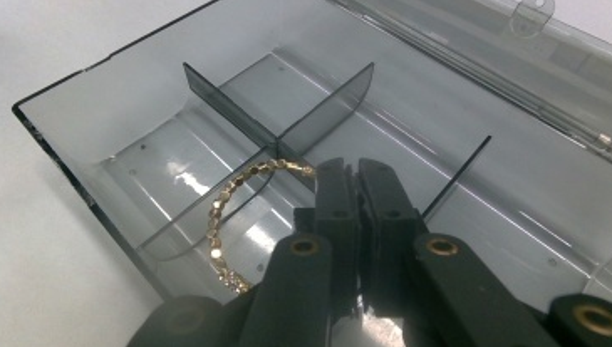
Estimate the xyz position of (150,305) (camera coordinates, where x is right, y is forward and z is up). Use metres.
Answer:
(-0.055, 0.132, -0.047)

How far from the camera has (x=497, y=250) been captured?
140mm

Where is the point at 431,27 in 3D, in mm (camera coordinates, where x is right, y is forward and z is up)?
(74, 210, 86)

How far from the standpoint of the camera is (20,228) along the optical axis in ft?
0.485

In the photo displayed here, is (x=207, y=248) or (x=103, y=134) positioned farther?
(x=103, y=134)

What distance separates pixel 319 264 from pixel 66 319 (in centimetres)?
11.3

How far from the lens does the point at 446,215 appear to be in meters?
0.147

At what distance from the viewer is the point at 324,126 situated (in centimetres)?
16.2

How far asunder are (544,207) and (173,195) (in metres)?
0.155

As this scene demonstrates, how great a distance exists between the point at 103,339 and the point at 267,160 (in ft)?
0.280

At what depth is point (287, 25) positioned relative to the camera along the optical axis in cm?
19.4

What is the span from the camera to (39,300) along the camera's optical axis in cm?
13.4

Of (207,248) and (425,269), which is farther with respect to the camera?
(207,248)

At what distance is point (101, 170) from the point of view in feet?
0.528

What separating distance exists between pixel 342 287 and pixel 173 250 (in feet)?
0.283

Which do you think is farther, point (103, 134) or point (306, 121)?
point (103, 134)

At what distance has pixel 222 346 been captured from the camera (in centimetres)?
5.5

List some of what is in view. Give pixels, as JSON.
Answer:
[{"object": "gold bracelet", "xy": [242, 210]}]
